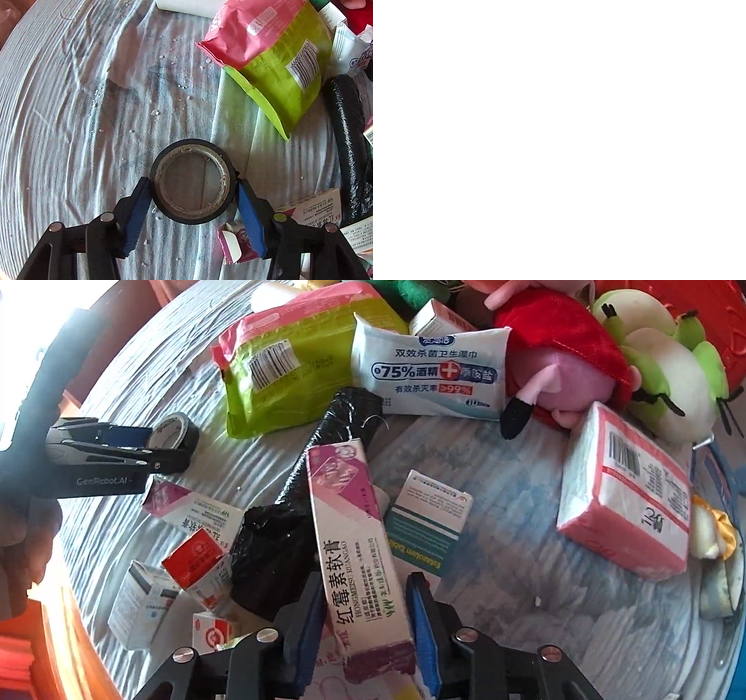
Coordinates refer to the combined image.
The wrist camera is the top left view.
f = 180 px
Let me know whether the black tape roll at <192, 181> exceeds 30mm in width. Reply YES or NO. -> YES
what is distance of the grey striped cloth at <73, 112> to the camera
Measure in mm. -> 139
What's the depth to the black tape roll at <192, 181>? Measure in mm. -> 129
